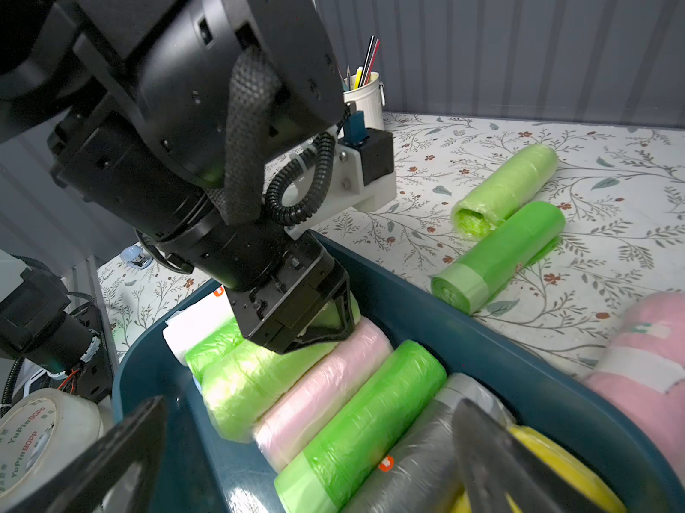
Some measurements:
After a 0.08 m push forward along its pointing axis, is the end effector still shy of the yellow roll at (562, 462)?
Answer: no
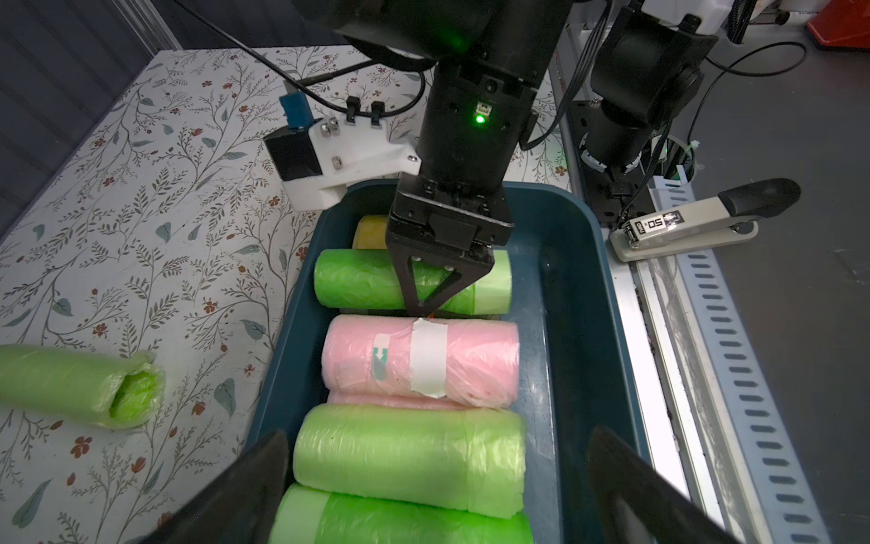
After a 0.06 m push forward along its pointing axis, is the end effector still shy of the dark teal storage box at (578, 393)?
Answer: yes
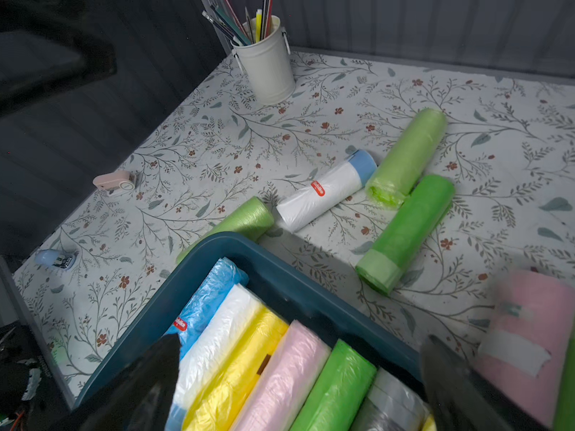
After a 0.3 m push forward along its pointing axis, is the end effector still shy of the green roll at (383, 265)?
Answer: no
